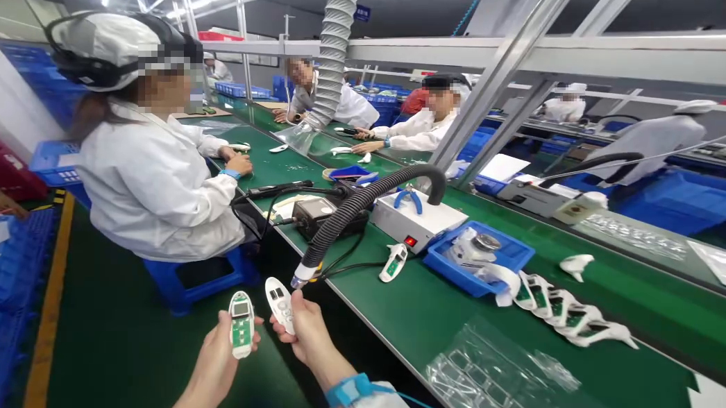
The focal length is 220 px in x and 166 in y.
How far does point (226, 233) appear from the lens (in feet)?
2.149

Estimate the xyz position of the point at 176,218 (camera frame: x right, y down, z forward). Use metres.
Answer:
(-0.442, 0.048, 0.438)

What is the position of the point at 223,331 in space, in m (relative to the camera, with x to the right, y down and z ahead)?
(-0.207, 0.253, 0.293)

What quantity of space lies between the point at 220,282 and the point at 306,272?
864 mm

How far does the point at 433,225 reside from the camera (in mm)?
485

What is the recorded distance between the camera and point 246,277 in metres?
1.007

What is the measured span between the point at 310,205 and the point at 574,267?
63.6 centimetres

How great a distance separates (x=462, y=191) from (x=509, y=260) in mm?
439

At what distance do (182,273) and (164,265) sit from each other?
4.31 inches

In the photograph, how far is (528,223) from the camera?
3.041ft

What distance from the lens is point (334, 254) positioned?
476mm

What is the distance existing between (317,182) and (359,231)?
0.956 feet

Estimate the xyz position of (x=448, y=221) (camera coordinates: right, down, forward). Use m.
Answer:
(0.173, 0.050, 0.507)

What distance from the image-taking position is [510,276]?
452mm

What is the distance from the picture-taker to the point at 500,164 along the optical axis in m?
1.085

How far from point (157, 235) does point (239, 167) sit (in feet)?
1.122

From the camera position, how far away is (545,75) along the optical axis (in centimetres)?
61.3

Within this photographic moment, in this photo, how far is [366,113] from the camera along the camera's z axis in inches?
66.57
